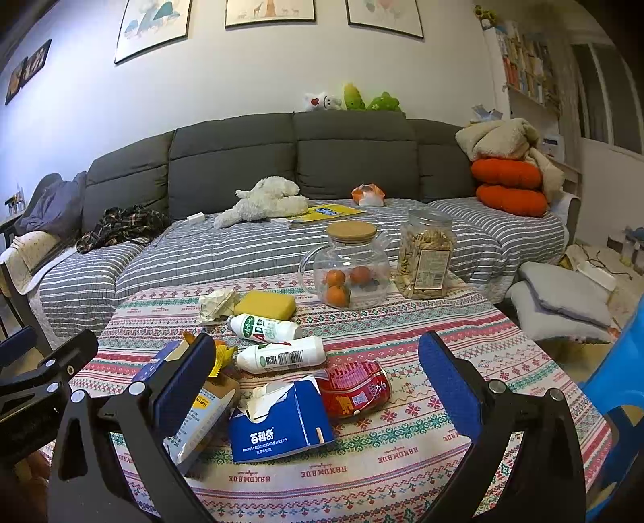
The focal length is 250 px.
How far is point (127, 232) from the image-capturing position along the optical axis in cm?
70.3

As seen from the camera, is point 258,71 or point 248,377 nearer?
point 248,377

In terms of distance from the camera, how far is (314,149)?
99.0 cm

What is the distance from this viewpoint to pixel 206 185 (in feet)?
3.02

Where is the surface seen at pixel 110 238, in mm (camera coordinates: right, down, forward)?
(-741, -99, 661)

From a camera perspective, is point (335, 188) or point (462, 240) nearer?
point (462, 240)

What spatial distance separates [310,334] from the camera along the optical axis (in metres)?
0.36

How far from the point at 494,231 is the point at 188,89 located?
1.52m

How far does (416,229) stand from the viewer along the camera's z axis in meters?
0.41

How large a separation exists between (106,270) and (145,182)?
556 mm

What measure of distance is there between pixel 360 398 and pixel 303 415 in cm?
6.7

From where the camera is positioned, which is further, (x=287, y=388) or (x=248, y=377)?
(x=248, y=377)

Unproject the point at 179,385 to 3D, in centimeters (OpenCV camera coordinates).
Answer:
(-5.1, 4.5, 7.5)

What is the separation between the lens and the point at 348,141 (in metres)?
1.00

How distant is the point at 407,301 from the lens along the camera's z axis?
1.384 ft

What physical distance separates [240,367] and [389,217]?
1.890 feet

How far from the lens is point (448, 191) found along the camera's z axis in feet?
3.41

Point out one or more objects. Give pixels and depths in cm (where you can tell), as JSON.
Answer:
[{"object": "yellow sponge", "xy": [266, 306], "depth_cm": 38.1}, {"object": "blue chair", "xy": [620, 386]}, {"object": "snack jar", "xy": [425, 254], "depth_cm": 39.2}, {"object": "torn blue milk-biscuit box", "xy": [278, 423], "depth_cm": 18.6}, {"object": "red can", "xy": [354, 388], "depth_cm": 23.3}]
